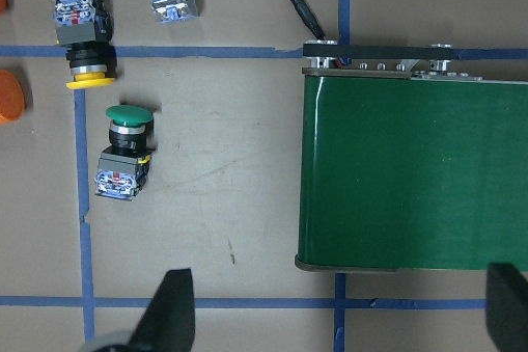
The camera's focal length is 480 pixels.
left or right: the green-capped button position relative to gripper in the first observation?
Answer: Left
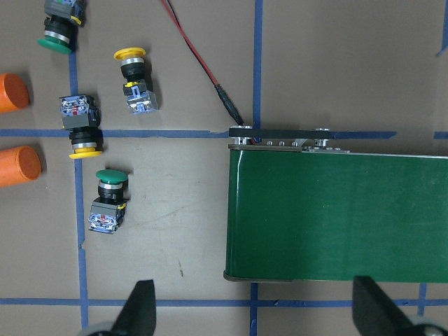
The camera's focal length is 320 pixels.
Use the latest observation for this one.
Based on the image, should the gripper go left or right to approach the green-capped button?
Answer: Left
